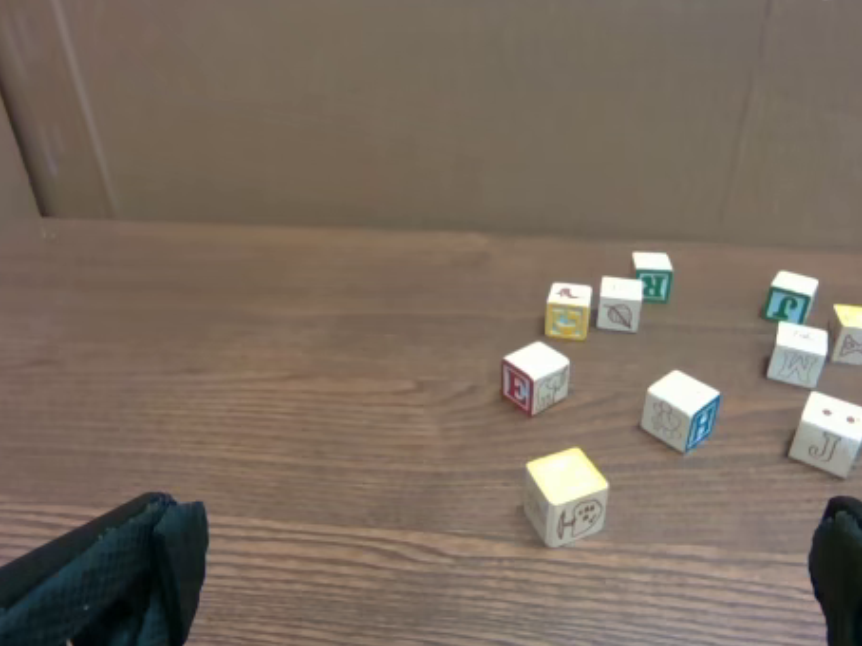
Prompt: If the yellow cube @ (566, 489) were dragged vertically to the bottom of the photo, would the bottom-left quarter contain it?
Response: No.

Prompt: Sliding the yellow cube @ (566, 489) straight sideways out of the frame, which way is the longer trip, left or right?
Response: Left.

